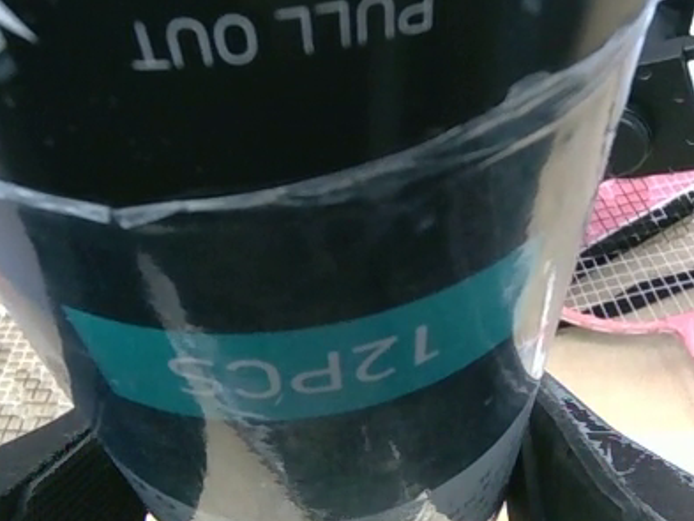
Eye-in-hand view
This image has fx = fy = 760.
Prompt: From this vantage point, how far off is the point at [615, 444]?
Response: The camera is 10.5 centimetres from the point at [615, 444].

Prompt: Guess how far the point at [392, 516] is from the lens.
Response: Roughly 9.6 centimetres from the viewpoint.

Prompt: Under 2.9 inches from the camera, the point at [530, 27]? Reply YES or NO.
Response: YES

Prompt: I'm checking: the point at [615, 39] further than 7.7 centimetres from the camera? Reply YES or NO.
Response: NO

